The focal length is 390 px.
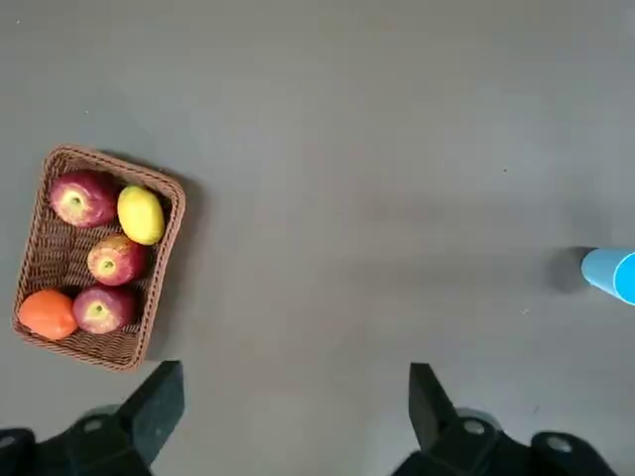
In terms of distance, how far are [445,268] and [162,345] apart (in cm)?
46.9

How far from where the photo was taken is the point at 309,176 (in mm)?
576

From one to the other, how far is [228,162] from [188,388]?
374 millimetres

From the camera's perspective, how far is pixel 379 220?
0.59 metres

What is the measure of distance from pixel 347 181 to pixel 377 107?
116mm

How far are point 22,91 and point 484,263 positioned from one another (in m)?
0.73

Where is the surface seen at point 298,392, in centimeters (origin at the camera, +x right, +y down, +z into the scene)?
(-3.5, 24.5, 63.2)

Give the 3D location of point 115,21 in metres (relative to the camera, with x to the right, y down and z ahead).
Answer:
(-0.289, -0.316, 0.542)

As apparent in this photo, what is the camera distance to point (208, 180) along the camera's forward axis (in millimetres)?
577

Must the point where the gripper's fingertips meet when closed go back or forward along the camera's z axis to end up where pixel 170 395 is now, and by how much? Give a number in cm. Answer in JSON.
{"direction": "back", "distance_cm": 2.6}

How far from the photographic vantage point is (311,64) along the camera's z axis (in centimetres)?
55.1

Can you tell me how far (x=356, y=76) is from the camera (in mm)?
553

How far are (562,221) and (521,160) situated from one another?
116 mm

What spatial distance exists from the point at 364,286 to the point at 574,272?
1.084ft

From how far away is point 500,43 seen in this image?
54.4cm

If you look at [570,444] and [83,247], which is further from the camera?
[83,247]

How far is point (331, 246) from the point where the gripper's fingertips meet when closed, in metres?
0.44

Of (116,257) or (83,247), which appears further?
(83,247)

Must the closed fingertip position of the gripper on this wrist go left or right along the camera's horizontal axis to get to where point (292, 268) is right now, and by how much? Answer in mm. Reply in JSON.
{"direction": "left", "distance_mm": 34}

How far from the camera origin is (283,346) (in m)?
0.62

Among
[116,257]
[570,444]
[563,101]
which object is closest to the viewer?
[570,444]

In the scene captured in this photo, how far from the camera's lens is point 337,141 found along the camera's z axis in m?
0.57

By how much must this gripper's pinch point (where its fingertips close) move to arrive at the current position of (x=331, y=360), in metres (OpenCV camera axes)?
(0.029, 0.139, 0.467)

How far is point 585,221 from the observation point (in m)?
0.58

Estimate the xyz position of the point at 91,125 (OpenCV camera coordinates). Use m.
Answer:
(-0.336, -0.175, 0.564)

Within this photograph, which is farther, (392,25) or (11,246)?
(11,246)

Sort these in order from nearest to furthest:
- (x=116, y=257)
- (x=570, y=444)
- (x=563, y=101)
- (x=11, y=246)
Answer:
1. (x=570, y=444)
2. (x=116, y=257)
3. (x=563, y=101)
4. (x=11, y=246)
